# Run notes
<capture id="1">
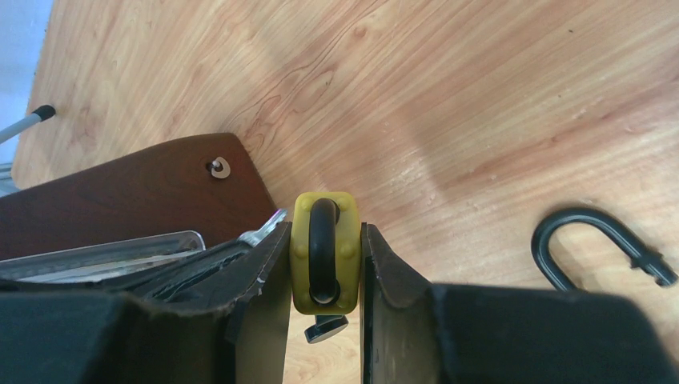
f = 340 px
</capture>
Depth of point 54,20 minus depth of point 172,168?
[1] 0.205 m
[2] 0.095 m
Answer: 1
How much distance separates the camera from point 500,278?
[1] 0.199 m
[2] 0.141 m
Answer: 1
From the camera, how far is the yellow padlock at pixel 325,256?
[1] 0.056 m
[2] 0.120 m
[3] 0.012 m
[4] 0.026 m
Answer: 2
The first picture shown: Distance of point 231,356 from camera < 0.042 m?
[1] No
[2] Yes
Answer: 1
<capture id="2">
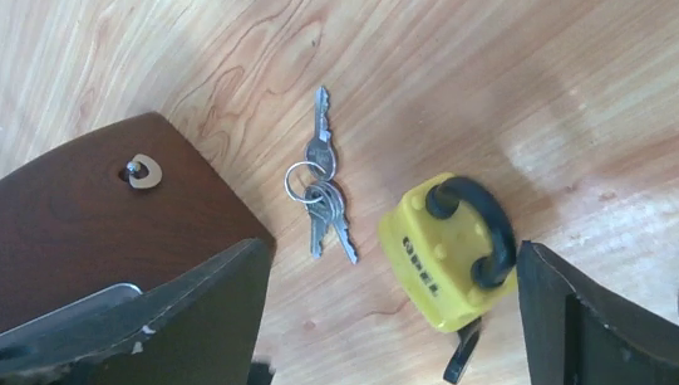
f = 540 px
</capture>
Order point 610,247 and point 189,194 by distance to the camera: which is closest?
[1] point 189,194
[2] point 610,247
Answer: 2
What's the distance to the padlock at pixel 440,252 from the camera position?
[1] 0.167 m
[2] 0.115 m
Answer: 1
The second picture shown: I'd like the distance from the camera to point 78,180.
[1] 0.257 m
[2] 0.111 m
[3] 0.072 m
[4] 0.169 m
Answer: 1
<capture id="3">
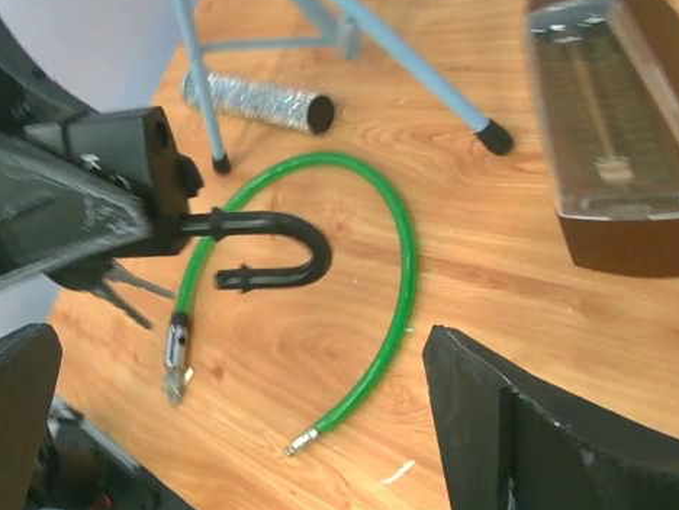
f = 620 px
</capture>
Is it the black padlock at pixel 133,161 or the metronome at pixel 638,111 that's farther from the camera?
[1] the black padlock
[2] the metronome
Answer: 2
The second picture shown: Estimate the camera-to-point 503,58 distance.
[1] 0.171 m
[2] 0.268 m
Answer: 1
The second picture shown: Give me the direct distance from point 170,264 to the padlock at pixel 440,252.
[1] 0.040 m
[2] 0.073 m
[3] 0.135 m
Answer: 3
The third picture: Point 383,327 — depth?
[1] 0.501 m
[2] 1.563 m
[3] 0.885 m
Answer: 1
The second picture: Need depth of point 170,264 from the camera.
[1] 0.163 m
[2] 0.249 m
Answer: 2
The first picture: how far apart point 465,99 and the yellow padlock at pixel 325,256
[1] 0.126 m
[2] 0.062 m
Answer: 1
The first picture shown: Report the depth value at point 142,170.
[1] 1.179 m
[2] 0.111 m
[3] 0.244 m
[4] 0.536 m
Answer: 3
